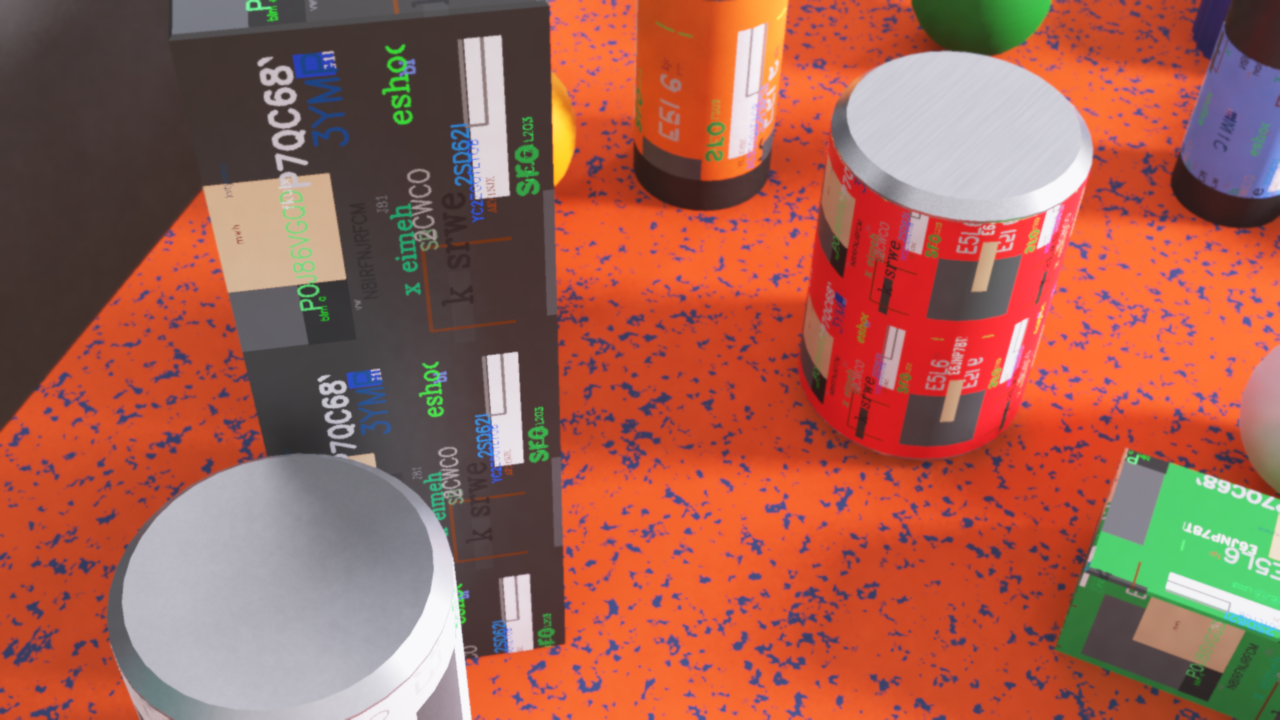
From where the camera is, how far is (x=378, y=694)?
330 mm

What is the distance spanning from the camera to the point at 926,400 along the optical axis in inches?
19.16

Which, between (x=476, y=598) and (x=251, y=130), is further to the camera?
(x=476, y=598)

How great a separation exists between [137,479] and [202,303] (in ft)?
0.254

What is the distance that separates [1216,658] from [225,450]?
0.302 meters

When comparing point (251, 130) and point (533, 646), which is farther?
point (533, 646)

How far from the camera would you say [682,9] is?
0.529 meters

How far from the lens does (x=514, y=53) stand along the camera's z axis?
0.308 meters

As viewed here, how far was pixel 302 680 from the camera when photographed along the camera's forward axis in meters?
0.328

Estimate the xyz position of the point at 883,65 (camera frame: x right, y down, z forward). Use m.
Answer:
(0.071, -0.086, 0.472)

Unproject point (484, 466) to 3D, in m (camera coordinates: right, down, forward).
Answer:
(-0.038, 0.026, 0.397)

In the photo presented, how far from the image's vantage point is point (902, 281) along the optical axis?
0.455 meters

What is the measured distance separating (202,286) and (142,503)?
9.5 cm

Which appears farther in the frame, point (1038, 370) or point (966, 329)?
point (1038, 370)

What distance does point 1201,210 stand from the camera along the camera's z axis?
591 mm

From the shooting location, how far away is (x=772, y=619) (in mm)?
471

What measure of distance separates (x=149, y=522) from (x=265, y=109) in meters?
0.104
